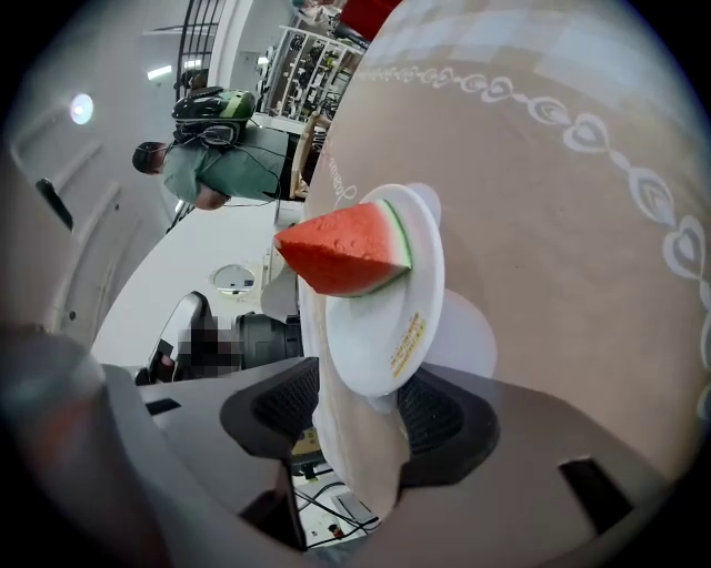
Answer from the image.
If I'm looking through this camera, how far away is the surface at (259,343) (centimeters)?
129.4 cm
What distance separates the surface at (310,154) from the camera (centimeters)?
66.8 cm
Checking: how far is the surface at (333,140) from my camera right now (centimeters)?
25.6 cm
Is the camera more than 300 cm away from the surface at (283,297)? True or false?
False
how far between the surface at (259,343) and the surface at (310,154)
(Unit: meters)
1.438 m
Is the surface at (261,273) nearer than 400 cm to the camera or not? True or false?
True
